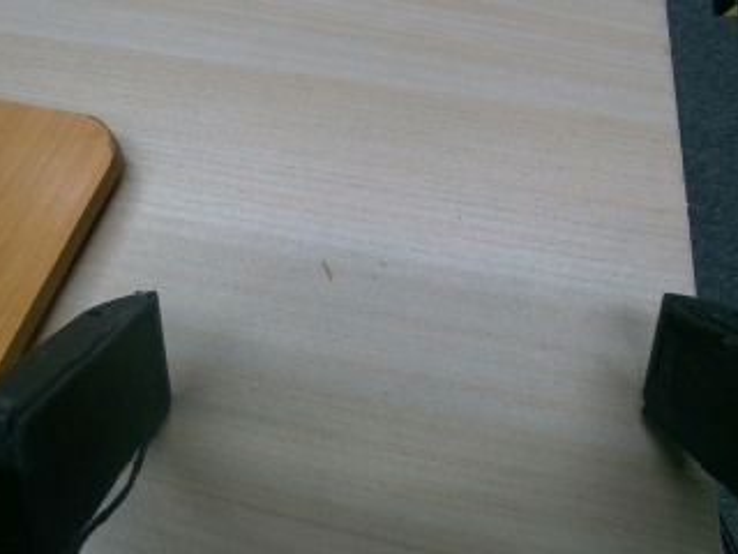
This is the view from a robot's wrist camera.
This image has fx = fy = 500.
Please give distance of the spot at pixel <10, 248> from the spot at pixel <586, 51>. Report lengths in centimetres. Format: JSON

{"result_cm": 15.2}

I'd like to know the distance between the spot at pixel <626, 340> and the spot at pixel <383, 280>. Report lengths in centimetres. Format: JSON

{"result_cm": 5.1}

Distance of the spot at pixel <586, 51> from the lens (centimetres)? Format: JSON

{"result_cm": 14.1}

dist the spot at pixel <697, 162> to the spot at pixel <404, 128> (centimetres)? Format: JSON

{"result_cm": 91.1}

What distance separates the spot at pixel <626, 340> from the camera (centimetres)? Format: JSON

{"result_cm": 10.4}

Please determine whether the spot at pixel <697, 162> is closer to the camera than the spot at pixel <383, 280>. Format: JSON

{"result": false}

The spot at pixel <377, 26> — depth (centimetres)? Format: JSON

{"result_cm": 14.4}

Find the depth of the spot at pixel <404, 128>. Report lengths in centimetres. Format: JSON

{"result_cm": 12.8}

